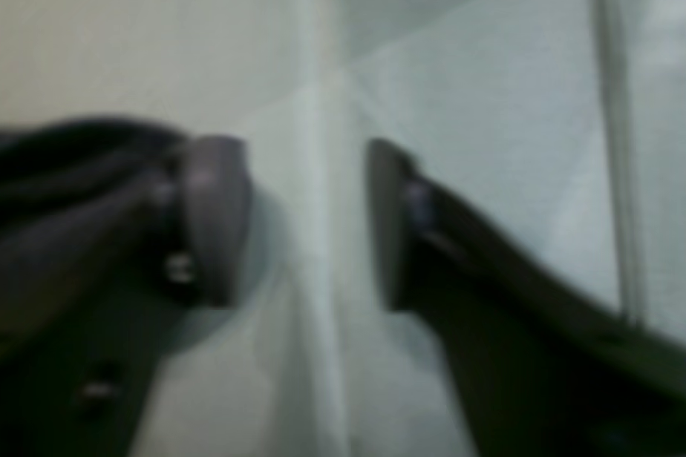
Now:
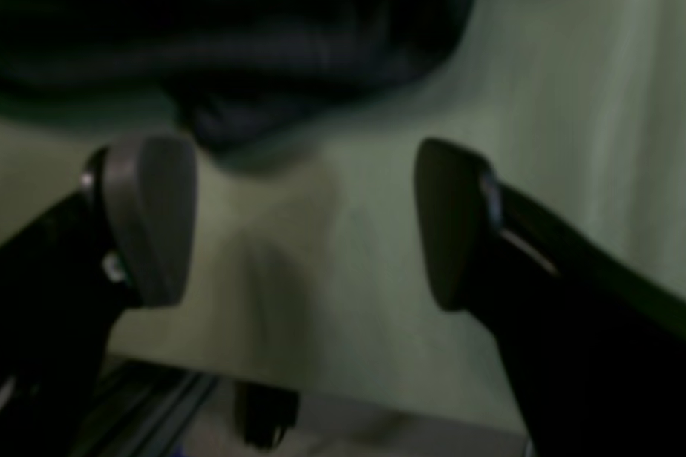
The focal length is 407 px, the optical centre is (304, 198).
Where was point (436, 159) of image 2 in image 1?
on the gripper
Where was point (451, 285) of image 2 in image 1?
on the gripper
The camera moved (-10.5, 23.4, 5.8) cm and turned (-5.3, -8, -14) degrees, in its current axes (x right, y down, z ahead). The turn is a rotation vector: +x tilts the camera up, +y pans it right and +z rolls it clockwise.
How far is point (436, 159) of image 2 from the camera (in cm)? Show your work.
Same point in image 1: it moves with the camera, so can't triangulate
Depth: about 8.4 cm
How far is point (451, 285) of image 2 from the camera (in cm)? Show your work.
Same point in image 1: it moves with the camera, so can't triangulate
Depth: about 8.1 cm
